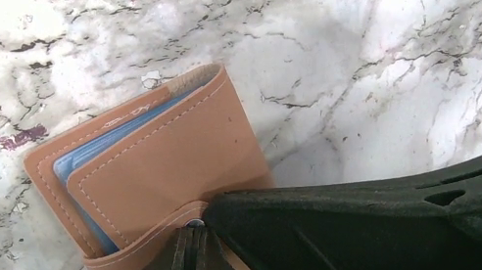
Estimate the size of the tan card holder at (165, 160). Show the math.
True size: about 7.8 cm
Edge pixels: (63, 226), (244, 111)
Apparent size = sqrt((244 - 63)^2 + (226 - 111)^2) = 214 px
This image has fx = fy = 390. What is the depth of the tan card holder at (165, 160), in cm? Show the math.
Depth = focal length * true size / apparent size = 390 * 7.8 / 214 = 14.2 cm
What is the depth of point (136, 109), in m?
0.139
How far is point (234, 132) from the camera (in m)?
0.145
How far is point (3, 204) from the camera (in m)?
0.135
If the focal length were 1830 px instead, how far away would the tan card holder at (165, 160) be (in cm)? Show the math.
Depth = focal length * true size / apparent size = 1830 * 7.8 / 214 = 66.7 cm
